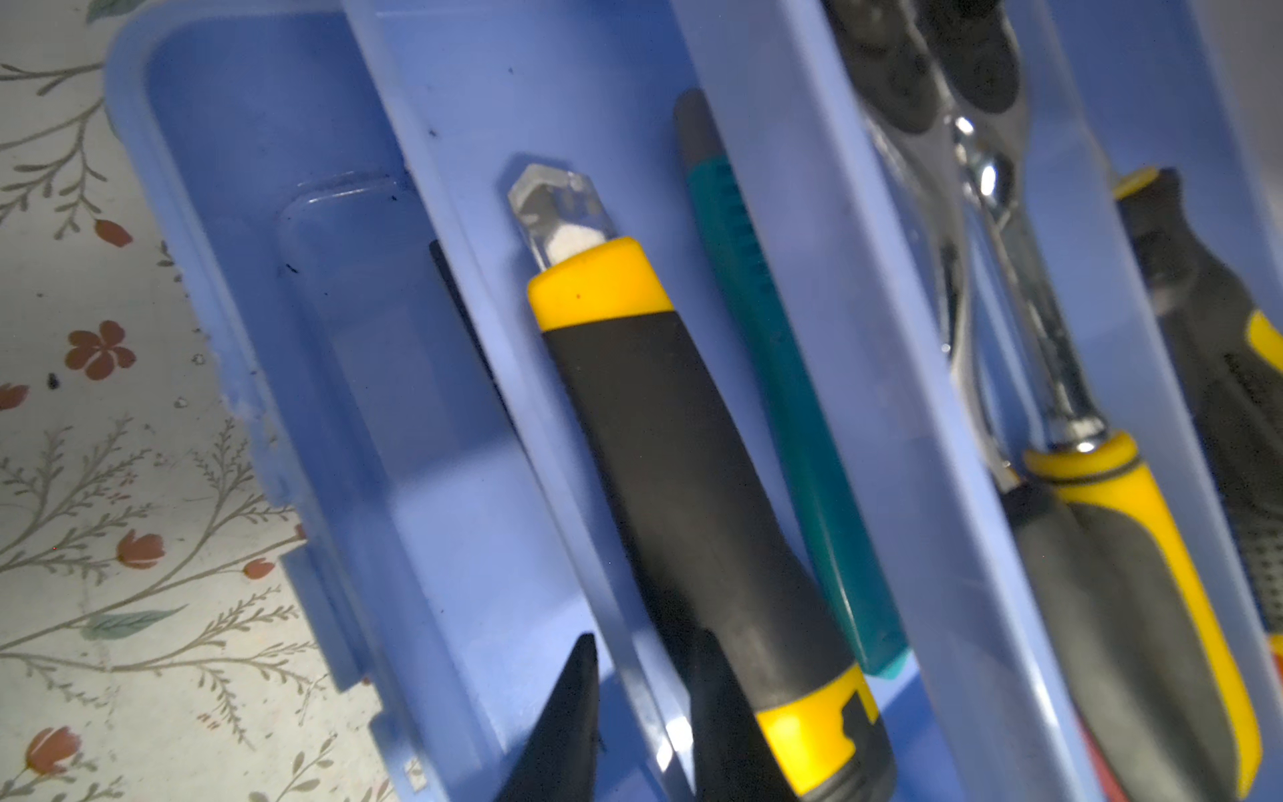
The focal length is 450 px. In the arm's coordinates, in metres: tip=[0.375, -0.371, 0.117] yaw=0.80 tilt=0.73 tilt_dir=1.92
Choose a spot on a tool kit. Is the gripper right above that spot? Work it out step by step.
Tool kit: pixel (839, 221)
Going straight down, the gripper lands at: (639, 661)
Gap right in the picture ≈ 0.009 m
Gap up in the picture ≈ 0.066 m
Picture right, in the arm's axes = (cos(yaw), sin(yaw)) = (cos(0.80), sin(0.80)) = (0.697, 0.717)
Picture up, in the arm's axes = (-sin(yaw), cos(yaw)) = (-0.717, 0.697)
Move = gap right * picture right + gap up * picture up = 0.009 * (0.697, 0.717) + 0.066 * (-0.717, 0.697) = (-0.041, 0.052) m
Target = tip + move = (0.375, -0.371) + (-0.041, 0.052) = (0.334, -0.319) m
Distance to move = sqrt((-0.041)^2 + 0.052^2) = 0.066 m
Lined up (within 0.02 m)? 0.066 >= 0.02, so no
